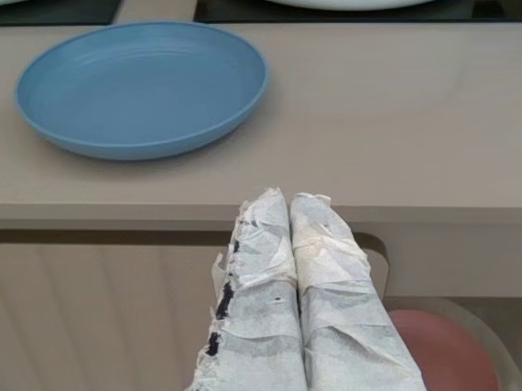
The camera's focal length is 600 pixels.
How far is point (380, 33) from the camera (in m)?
0.570
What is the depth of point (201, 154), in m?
0.443
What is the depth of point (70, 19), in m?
0.599
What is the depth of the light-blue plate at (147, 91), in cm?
46.1
